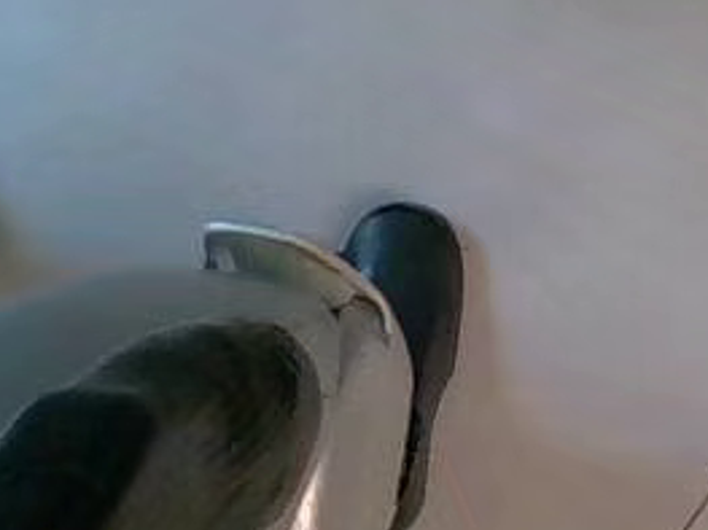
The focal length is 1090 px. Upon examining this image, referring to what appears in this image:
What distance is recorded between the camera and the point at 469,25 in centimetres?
60.1

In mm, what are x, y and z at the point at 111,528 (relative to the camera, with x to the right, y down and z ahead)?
(-14, 16, 68)

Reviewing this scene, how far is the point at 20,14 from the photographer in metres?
0.647

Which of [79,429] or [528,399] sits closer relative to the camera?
[79,429]

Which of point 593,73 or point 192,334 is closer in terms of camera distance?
point 192,334

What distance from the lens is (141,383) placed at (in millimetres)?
82

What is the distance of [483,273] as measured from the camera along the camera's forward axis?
0.622m

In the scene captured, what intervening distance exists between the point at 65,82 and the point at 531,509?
1.191 ft

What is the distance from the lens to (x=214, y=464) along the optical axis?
0.280ft

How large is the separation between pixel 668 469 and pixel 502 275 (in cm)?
15.4

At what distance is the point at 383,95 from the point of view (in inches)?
24.11

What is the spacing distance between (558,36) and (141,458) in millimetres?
556

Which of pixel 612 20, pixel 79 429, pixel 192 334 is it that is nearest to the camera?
pixel 79 429

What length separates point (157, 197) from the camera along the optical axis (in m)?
0.652

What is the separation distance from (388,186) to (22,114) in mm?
212

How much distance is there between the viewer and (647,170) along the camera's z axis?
59.9 cm

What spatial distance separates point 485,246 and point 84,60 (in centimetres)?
24.7

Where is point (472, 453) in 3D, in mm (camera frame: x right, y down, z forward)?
(70, 111, 637)

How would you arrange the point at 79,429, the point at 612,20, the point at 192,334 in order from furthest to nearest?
the point at 612,20 → the point at 192,334 → the point at 79,429

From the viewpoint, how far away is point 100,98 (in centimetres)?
64.8

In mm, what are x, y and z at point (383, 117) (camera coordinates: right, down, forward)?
(17, -82, 614)

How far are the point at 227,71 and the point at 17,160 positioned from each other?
0.441 feet
